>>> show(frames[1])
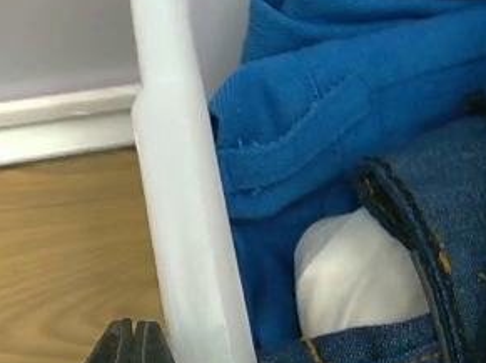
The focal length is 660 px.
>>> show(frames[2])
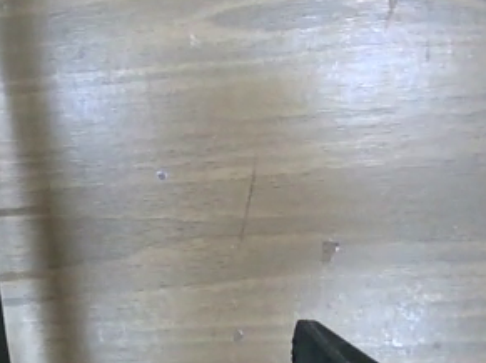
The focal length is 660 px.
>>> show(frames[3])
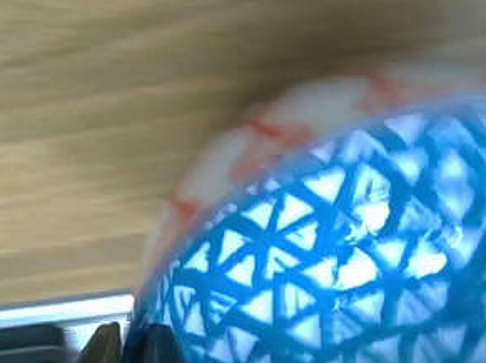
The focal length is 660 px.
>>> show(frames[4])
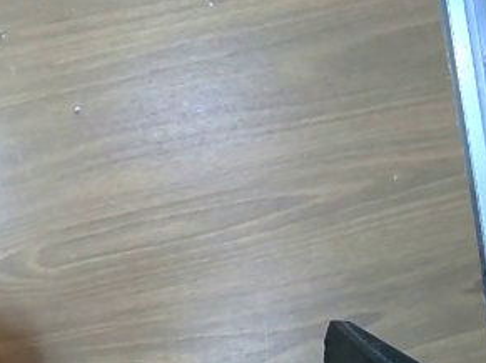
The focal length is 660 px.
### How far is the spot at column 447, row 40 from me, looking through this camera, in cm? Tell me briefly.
Depth: 38.8 cm.

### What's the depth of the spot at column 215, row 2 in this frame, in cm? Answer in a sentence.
I'd say 37.3 cm.

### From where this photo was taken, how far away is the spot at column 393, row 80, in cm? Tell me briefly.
Depth: 38.4 cm.

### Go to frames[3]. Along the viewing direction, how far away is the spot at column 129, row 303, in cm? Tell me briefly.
Roughly 23.3 cm from the viewpoint.

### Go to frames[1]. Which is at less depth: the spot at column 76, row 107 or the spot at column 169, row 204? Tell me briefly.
Looks like the spot at column 169, row 204.

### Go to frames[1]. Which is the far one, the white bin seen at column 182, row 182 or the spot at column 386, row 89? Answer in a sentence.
The spot at column 386, row 89, it's more distant.

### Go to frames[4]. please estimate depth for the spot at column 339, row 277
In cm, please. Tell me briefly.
Somewhere near 37.9 cm.

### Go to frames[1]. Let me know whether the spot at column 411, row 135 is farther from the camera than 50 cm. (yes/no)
No

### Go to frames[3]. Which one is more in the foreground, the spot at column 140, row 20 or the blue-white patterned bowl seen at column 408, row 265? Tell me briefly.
Should be the spot at column 140, row 20.

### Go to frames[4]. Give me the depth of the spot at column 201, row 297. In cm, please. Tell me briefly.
Estimated at 37.0 cm.

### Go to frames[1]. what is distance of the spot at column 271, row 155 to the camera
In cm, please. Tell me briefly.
18.7 cm.

